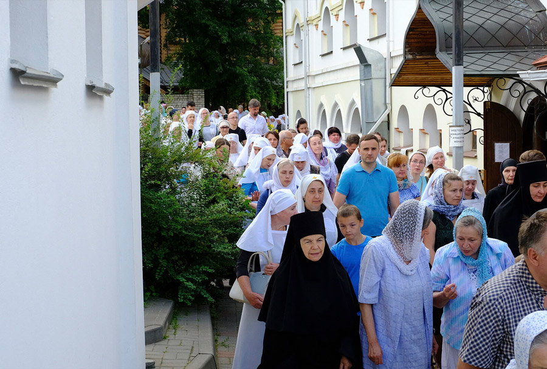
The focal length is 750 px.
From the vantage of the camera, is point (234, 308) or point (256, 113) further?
point (256, 113)

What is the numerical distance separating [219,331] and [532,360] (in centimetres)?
588

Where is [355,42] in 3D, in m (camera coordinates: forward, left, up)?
(25.81, -2.82, 4.85)

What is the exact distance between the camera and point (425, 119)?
19578mm

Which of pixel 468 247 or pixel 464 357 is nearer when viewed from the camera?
pixel 464 357

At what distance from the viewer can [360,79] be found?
2283cm

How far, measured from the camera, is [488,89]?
47.8ft

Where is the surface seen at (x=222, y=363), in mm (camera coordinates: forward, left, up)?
(7070, 481, -1681)

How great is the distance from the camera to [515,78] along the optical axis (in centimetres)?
1123

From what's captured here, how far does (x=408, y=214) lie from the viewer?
4949mm

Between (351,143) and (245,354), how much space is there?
571 cm

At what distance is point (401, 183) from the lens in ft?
28.4

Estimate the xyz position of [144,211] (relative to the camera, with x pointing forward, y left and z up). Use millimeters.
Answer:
(8227, 1409, -298)

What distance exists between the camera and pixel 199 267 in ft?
27.4

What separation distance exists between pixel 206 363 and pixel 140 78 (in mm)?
4433

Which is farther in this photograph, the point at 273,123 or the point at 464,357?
the point at 273,123

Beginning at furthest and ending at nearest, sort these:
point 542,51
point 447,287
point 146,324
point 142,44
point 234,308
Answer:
point 142,44
point 542,51
point 234,308
point 146,324
point 447,287

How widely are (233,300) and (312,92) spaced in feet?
75.5

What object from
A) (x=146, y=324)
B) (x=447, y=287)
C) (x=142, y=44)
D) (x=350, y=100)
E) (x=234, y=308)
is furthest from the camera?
(x=350, y=100)

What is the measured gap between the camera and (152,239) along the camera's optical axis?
8.27m

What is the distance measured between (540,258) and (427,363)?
6.39 ft

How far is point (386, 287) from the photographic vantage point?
16.3ft

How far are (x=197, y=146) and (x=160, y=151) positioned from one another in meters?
0.77
